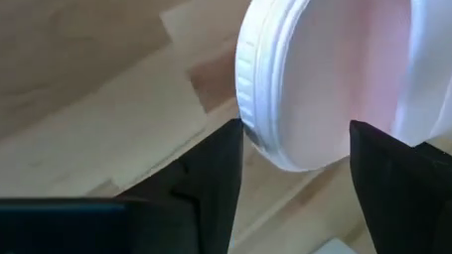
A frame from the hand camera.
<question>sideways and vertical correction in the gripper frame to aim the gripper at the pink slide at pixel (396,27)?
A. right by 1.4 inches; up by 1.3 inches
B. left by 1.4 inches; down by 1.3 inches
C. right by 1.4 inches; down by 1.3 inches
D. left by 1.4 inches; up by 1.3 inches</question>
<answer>A</answer>
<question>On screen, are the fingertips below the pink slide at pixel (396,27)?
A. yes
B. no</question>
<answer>A</answer>
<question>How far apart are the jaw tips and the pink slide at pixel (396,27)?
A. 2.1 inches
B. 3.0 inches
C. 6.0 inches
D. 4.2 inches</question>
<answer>A</answer>
